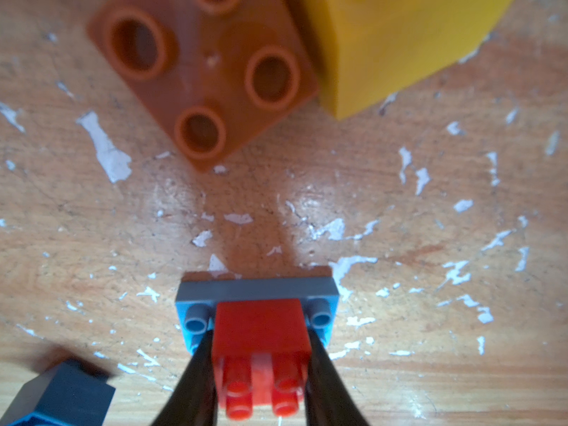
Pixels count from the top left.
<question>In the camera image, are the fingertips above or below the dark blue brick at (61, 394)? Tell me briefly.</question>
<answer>The fingertips appear above the dark blue brick at (61, 394) in the camera image.</answer>
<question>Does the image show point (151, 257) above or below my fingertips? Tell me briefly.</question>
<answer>Point (151, 257) appears above the fingertips in the image.</answer>
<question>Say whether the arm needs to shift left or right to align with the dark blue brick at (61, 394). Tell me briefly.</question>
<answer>The dark blue brick at (61, 394) is positioned to the gripper's left.</answer>
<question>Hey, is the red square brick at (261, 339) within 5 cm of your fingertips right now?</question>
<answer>yep</answer>
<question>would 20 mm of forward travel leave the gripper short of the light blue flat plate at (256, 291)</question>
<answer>nope</answer>
